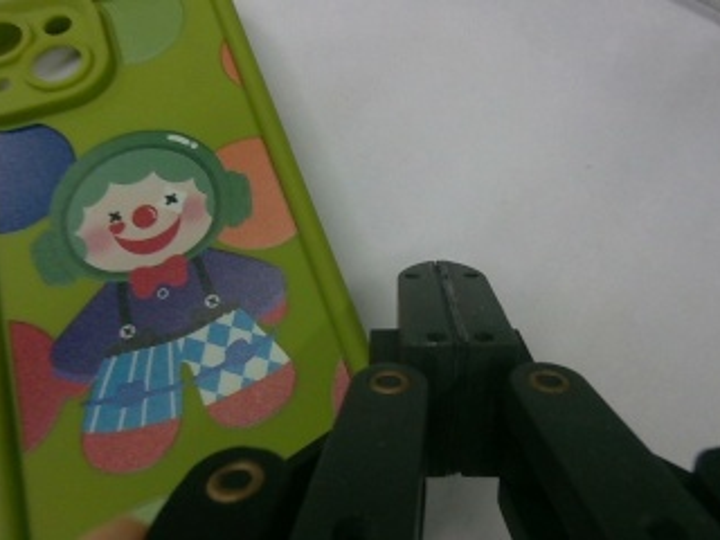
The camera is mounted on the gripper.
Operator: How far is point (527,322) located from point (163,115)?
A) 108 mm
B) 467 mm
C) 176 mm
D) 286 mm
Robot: A
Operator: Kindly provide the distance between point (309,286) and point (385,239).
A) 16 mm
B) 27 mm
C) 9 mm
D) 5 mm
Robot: B
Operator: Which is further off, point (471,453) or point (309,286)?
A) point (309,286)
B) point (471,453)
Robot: A
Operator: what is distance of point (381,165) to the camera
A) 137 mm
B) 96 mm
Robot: A
